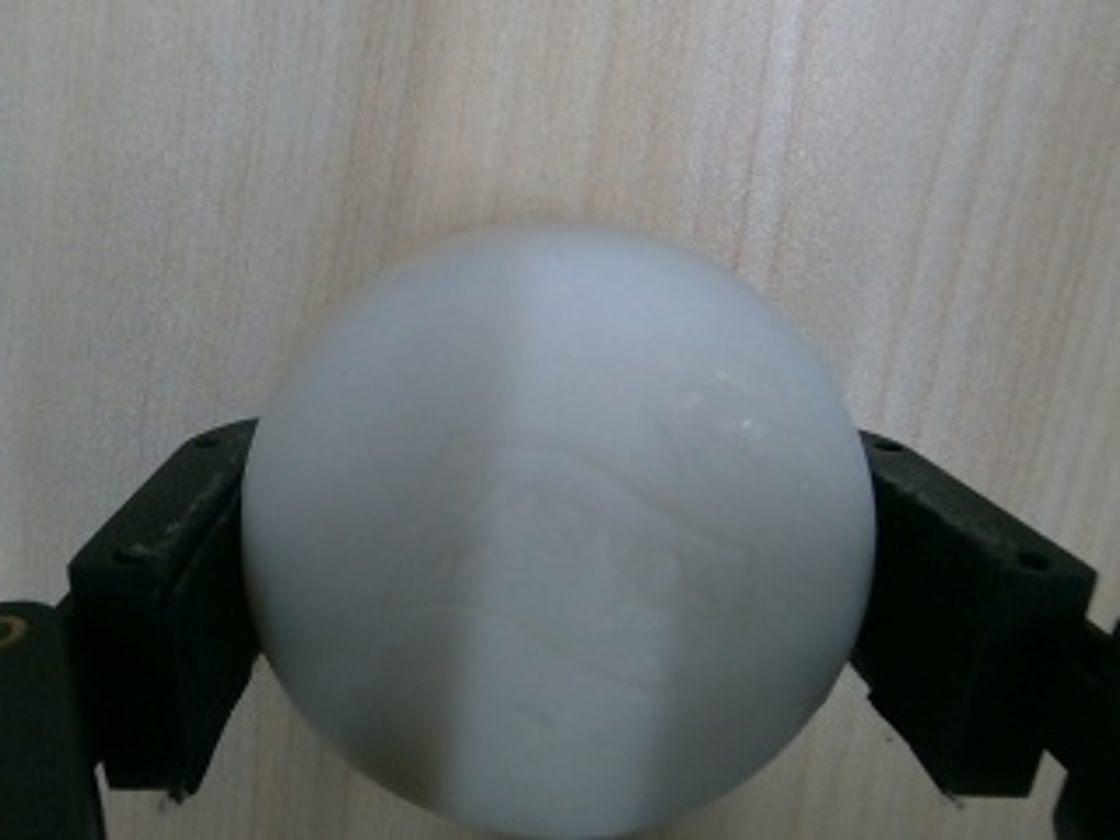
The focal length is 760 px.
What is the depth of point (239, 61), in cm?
9.9
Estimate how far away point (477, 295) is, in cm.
6.8
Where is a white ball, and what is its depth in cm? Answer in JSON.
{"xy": [558, 519], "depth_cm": 6.7}
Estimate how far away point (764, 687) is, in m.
0.07
